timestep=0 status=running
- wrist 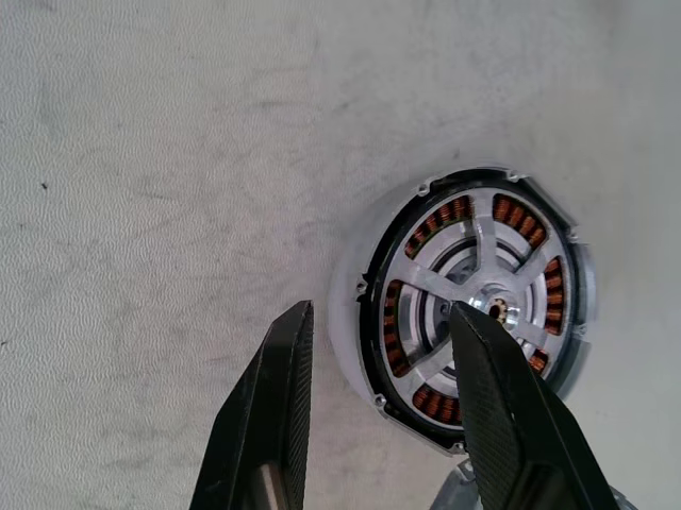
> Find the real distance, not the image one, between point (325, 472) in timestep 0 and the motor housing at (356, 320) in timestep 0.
6.4 cm
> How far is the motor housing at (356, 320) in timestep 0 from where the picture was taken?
13.7 cm
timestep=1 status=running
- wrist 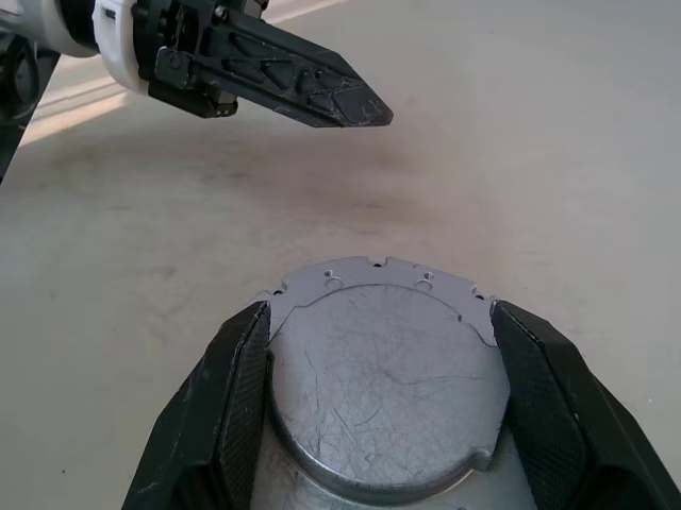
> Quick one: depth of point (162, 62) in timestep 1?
14.6 cm
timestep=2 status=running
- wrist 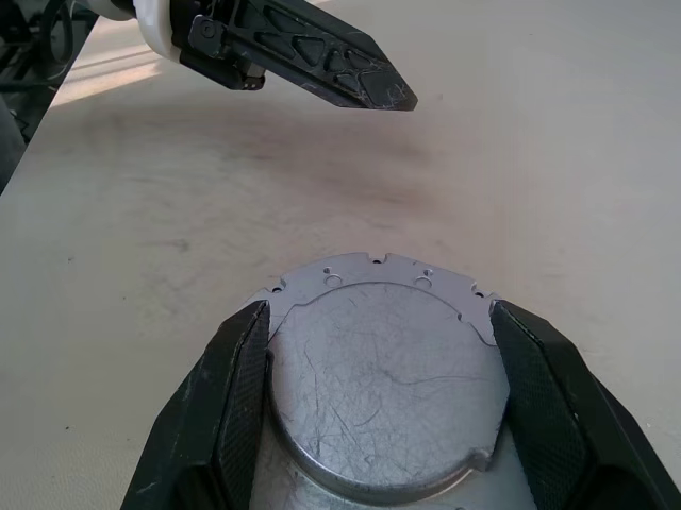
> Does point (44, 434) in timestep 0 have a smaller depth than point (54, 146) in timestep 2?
yes
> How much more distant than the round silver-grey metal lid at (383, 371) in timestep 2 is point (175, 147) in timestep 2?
11.2 cm
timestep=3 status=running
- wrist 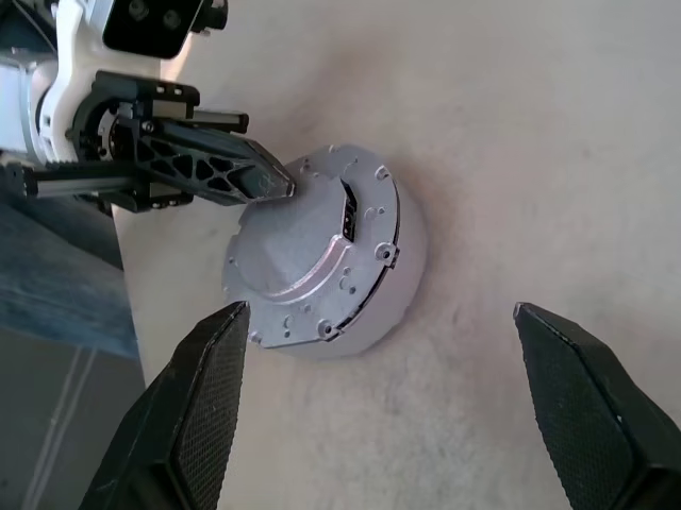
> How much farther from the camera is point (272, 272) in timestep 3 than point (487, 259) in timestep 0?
3.3 cm
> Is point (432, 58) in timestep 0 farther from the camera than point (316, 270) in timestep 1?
yes
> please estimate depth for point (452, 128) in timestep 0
17.2 cm
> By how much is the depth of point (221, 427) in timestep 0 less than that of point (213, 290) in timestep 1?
9.5 cm
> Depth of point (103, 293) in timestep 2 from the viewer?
15.1 cm
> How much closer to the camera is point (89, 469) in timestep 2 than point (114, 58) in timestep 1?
4.1 cm
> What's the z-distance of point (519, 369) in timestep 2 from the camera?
8.5 cm
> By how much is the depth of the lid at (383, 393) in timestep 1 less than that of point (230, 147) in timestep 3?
6.7 cm
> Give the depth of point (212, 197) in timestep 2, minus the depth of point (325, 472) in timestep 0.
2.4 cm
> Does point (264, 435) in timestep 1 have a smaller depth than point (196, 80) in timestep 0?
yes
